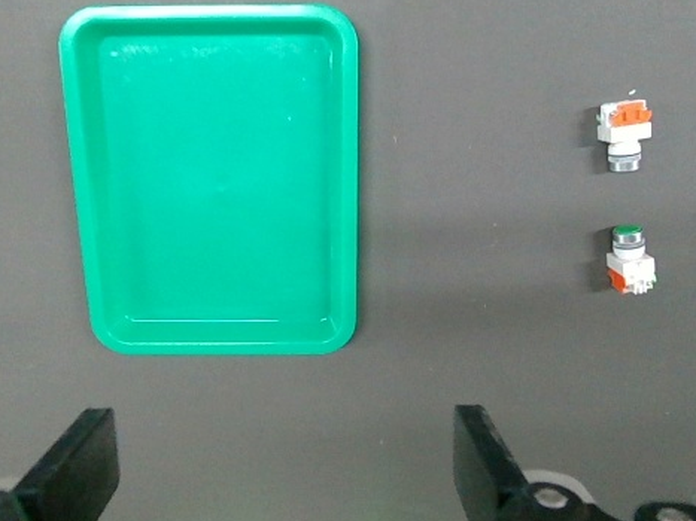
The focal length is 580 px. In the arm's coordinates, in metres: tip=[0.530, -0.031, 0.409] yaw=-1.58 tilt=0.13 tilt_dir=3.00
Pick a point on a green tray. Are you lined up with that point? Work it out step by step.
Green tray: at (215, 112)
Going straight down, the gripper lands at: (320, 198)
Error right in the picture ≈ -0.098 m
Error up in the picture ≈ 0.084 m
Picture right, in the arm's axes = (cos(yaw), sin(yaw)) = (cos(-1.58), sin(-1.58)) = (-0.009, -1.000)
Picture up, in the arm's axes = (-sin(yaw), cos(yaw)) = (1.000, -0.009)
Move = error right × picture right + error up × picture up = -0.098 × (-0.009, -1.000) + 0.084 × (1.000, -0.009) = (0.085, 0.097) m
Target = tip + move = (0.530, -0.031) + (0.085, 0.097) = (0.615, 0.066) m
Length of the move = √(0.085² + 0.097²) = 0.129 m
Lined up (within 0.02 m)? 0.129 ≥ 0.02, so no
